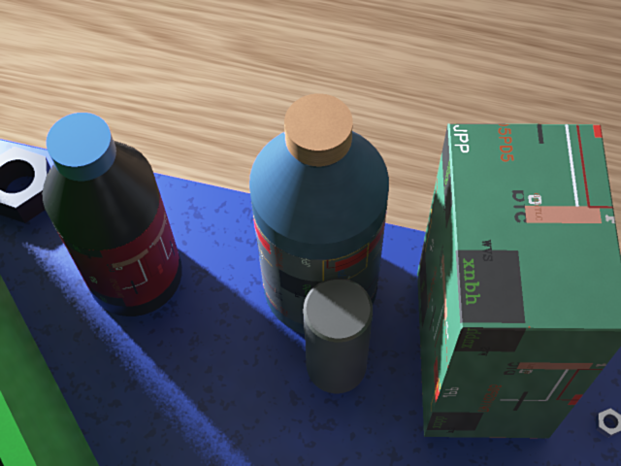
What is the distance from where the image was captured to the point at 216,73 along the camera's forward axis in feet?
4.605

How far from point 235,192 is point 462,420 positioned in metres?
0.204

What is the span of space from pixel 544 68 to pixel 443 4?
0.190m

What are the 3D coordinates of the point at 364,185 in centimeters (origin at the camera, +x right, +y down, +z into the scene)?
(2.5, -2.2, 43.5)

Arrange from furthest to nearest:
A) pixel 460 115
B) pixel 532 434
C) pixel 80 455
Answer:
pixel 460 115 > pixel 532 434 > pixel 80 455

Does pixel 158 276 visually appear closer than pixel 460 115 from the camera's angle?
Yes

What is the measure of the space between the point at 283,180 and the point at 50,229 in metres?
0.211

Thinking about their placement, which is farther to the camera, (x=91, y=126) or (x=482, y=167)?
(x=91, y=126)

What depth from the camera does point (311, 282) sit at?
478 millimetres

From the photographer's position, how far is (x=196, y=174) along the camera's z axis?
1322 millimetres

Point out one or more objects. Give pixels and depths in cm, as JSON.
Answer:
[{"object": "cylinder", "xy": [337, 334], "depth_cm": 45.5}, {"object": "nut", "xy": [602, 425], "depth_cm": 50.9}]

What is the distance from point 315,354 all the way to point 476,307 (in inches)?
5.00

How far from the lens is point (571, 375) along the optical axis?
420mm

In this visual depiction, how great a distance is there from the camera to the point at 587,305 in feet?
1.240

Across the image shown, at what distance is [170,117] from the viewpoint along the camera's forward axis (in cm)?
136.7

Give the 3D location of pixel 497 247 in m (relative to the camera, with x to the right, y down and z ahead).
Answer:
(0.078, 0.006, 0.391)

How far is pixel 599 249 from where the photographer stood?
390mm

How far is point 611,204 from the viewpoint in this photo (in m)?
0.399
